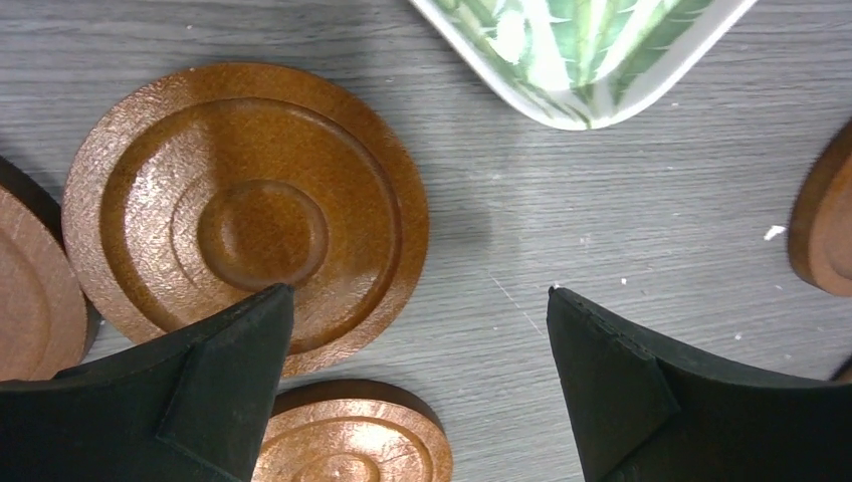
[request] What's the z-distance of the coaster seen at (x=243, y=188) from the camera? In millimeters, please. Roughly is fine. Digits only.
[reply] 133
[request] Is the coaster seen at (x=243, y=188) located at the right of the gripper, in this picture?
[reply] Nope.
